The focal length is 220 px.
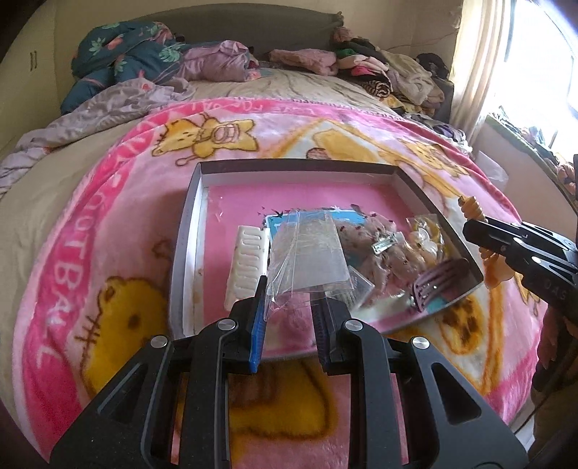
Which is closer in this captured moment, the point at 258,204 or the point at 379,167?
the point at 258,204

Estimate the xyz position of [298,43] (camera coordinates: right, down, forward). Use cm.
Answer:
(8.2, -153.1, 134.9)

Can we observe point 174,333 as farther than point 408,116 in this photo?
No

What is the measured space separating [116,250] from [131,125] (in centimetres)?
50.2

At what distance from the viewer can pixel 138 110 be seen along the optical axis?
491 millimetres

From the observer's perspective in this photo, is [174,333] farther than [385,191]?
No

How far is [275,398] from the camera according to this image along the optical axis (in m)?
0.129

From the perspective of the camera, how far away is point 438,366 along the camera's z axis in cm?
5.2

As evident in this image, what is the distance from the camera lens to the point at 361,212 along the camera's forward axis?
27.7 cm

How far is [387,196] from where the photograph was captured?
0.315 meters

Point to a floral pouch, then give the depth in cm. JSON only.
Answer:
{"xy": [372, 245], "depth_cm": 20.2}

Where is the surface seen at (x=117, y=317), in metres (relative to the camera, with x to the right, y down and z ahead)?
(-0.153, 0.078, 0.145)

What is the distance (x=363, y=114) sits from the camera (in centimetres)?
64.1

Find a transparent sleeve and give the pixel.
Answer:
(309, 258)

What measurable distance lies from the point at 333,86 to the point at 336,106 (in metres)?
0.531

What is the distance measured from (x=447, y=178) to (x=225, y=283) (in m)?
0.513

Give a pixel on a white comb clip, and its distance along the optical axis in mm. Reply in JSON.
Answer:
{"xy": [247, 265], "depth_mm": 160}

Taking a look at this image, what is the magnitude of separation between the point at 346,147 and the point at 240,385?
42.8cm

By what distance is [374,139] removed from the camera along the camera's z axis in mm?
489

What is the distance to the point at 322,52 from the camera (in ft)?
4.092
